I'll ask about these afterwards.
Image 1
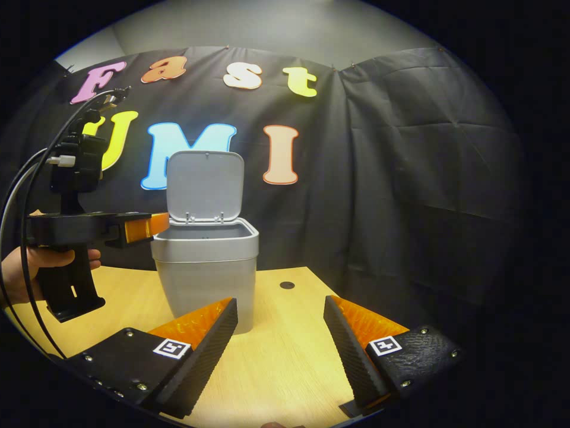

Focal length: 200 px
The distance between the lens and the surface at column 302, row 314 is 47cm.
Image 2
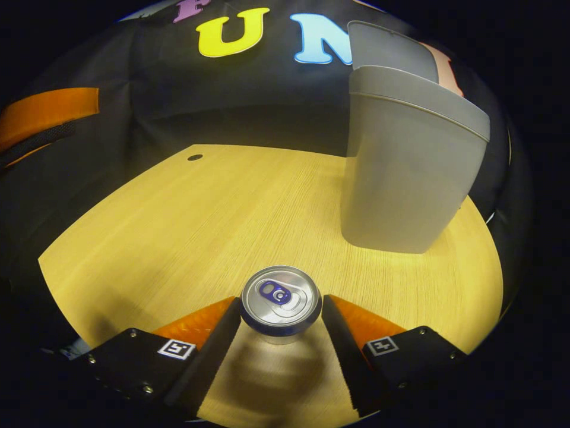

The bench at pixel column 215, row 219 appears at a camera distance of 33cm.
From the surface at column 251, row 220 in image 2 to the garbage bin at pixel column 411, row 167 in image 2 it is 26cm.
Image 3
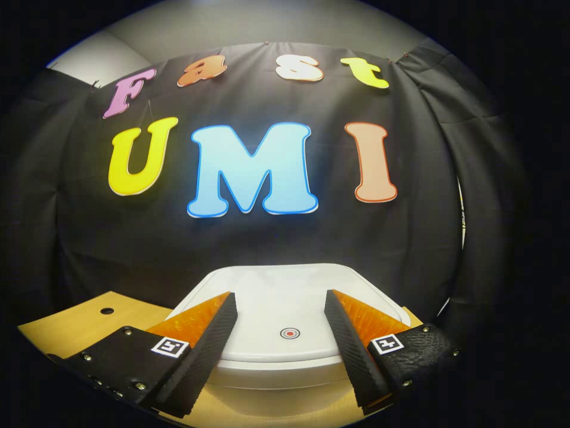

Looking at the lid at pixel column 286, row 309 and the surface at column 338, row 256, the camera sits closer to the lid at pixel column 286, row 309.
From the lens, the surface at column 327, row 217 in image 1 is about 88cm away.
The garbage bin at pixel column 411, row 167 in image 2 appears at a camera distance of 17cm.
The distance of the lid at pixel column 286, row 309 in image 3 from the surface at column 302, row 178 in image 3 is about 40cm.
